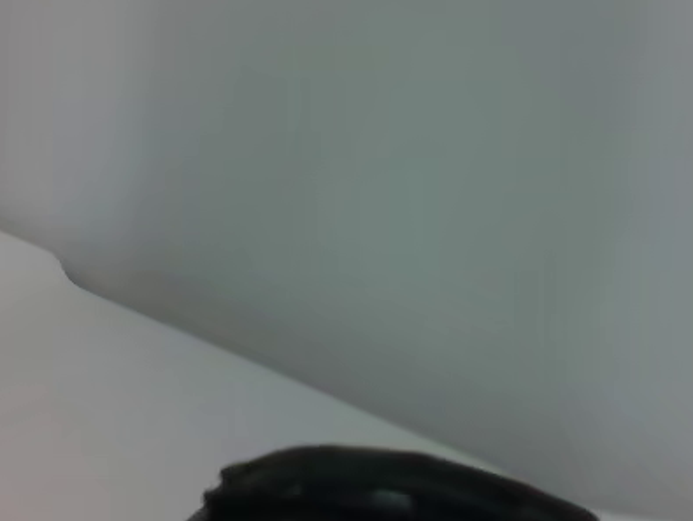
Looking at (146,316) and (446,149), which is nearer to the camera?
(446,149)

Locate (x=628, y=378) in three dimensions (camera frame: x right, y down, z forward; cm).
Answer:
(12.8, 5.4, 47.9)

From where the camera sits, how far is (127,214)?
0.63m

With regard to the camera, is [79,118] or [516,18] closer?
[516,18]

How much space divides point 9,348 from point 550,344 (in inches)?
10.35

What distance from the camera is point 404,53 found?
507 mm

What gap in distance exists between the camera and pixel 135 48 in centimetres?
60.1

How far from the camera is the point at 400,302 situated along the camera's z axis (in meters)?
0.54

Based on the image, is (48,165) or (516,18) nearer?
(516,18)

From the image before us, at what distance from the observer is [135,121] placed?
61.2 centimetres

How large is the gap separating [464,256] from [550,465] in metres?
0.11

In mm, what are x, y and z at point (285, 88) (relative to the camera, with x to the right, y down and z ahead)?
(-32, -89, 550)

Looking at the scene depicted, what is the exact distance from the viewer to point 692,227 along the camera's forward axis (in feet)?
1.47

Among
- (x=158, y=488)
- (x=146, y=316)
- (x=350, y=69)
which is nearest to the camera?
(x=158, y=488)

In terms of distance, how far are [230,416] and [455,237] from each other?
136mm

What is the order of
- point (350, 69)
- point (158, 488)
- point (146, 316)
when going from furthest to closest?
point (146, 316), point (350, 69), point (158, 488)

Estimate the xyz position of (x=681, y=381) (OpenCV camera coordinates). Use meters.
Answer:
(0.149, 0.054, 0.466)

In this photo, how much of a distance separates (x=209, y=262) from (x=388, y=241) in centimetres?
11.9

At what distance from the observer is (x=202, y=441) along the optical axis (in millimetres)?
472

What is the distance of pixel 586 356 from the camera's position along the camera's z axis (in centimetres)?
48.8

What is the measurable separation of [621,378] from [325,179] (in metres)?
0.18

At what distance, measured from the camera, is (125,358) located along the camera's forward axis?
1.759 ft

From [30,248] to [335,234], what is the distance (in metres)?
0.21
